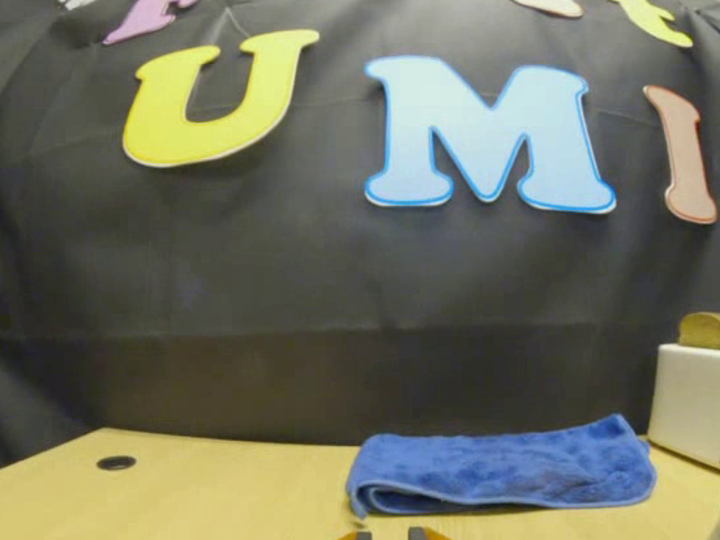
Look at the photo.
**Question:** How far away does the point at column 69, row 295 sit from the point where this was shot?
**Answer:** 22.9 inches.

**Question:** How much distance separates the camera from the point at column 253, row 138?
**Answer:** 23.9 inches.

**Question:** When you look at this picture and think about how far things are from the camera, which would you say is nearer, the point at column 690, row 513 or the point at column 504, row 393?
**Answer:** The point at column 690, row 513.

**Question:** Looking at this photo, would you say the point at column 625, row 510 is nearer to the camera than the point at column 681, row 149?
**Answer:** Yes.

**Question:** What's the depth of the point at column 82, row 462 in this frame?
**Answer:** 16.7 inches.

